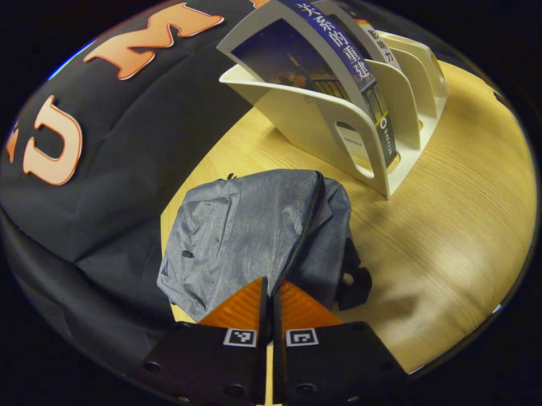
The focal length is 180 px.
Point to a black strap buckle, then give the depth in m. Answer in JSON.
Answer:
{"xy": [354, 281], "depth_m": 0.155}

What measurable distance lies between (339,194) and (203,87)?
517 millimetres

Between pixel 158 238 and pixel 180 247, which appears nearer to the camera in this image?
pixel 180 247

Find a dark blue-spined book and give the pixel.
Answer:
(340, 56)

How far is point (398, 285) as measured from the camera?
140 millimetres

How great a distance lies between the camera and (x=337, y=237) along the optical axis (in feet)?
0.568

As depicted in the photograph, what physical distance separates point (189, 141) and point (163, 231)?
0.354 metres

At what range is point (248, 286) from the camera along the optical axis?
11.9 centimetres

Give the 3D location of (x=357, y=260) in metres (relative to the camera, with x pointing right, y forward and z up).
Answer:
(0.092, 0.165, -0.068)

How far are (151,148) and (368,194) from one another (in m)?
0.571

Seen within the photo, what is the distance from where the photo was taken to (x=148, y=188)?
20.22 inches

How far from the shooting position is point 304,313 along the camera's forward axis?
0.279 feet

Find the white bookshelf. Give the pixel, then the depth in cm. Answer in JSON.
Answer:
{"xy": [323, 129], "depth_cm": 16.0}

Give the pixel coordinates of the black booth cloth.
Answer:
(91, 185)

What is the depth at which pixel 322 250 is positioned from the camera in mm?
169

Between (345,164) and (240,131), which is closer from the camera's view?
(345,164)

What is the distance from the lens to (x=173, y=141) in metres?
0.473

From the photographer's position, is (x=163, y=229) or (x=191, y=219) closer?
(x=191, y=219)

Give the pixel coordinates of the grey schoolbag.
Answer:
(256, 236)

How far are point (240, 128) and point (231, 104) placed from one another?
0.119 m

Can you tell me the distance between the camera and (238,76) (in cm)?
22.3

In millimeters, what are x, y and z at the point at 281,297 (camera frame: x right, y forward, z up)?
(7, 106, -72)
